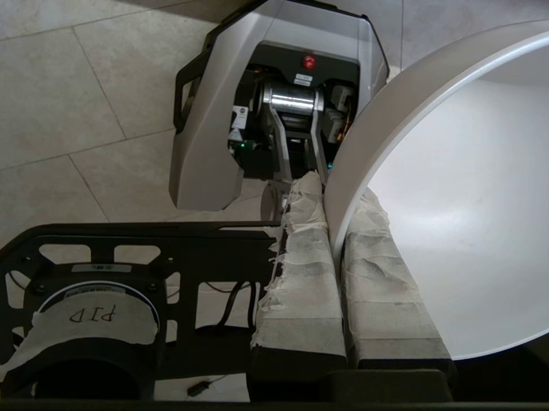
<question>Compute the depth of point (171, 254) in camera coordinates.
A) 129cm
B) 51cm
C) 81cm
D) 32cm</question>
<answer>D) 32cm</answer>
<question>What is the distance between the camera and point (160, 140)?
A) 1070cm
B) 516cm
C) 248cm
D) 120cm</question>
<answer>D) 120cm</answer>
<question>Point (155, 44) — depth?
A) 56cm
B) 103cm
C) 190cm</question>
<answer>B) 103cm</answer>
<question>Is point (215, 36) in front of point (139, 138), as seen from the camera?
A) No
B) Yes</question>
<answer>B) Yes</answer>
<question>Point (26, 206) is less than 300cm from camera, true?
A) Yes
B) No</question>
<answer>A) Yes</answer>
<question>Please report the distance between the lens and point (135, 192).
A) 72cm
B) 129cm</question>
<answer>B) 129cm</answer>
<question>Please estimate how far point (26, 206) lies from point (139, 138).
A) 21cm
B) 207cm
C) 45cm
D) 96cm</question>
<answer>C) 45cm</answer>
